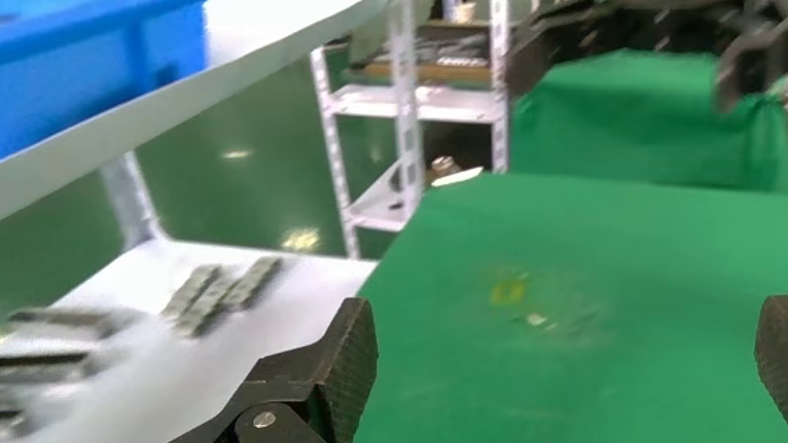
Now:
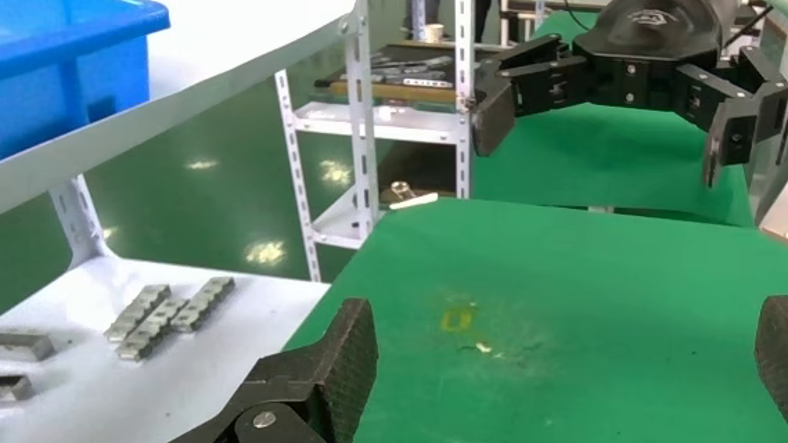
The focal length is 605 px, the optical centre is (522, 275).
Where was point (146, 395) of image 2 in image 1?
[201, 371]
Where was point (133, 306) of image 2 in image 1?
[187, 286]
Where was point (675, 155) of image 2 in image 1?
[717, 128]
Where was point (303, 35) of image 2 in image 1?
[351, 5]
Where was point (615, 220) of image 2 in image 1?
[661, 192]
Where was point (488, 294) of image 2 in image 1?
[537, 266]
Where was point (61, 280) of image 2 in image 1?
[116, 263]
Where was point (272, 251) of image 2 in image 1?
[313, 233]
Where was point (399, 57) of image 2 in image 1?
[434, 37]
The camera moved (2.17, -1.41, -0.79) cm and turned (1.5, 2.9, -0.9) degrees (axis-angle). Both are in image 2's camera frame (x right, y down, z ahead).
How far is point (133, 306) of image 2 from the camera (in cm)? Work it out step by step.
In image 1: (187, 286)
Lens distortion: small
Corrected for the turn = (187, 286) rotated by (-1.5, -2.9, 0.9) degrees = (145, 297)
Disparity in x = 145 − 133 = 12 px
Pixels from centre = 145 − 522 = -377 px
Depth = (focal length × move right − pixels from centre × move ahead) / disparity = (605 × 2.17 − (-377) × (-0.79)) / 12 = (1312.85 − 297.83) / 12 = 1015.02 / 12 = 84.6 cm
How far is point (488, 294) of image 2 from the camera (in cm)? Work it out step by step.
In image 1: (537, 266)
Lens distortion: small
Corrected for the turn = (537, 266) rotated by (-1.5, -2.9, 0.9) degrees = (506, 282)
Disparity in x = 506 − 488 = 18 px
Pixels from centre = 506 − 522 = -16 px
Depth = (focal length × move right − pixels from centre × move ahead) / disparity = (605 × 2.17 − (-16) × (-0.79)) / 18 = (1312.85 − 12.64) / 18 = 1300.21 / 18 = 72.2 cm
